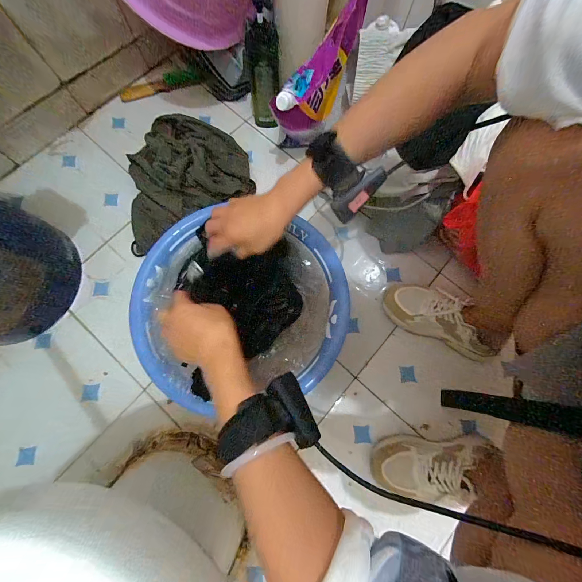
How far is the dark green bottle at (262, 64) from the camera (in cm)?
57.4
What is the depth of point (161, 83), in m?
0.64
